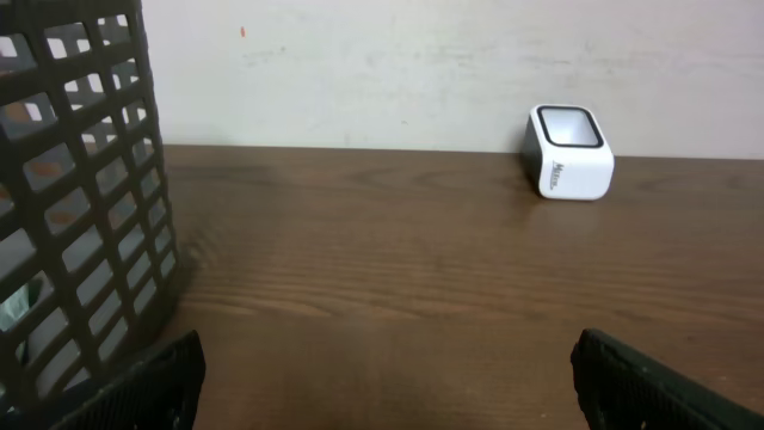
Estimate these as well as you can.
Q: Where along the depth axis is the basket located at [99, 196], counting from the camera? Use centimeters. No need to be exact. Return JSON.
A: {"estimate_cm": 21}
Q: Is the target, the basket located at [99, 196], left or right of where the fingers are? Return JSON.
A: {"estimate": "left"}
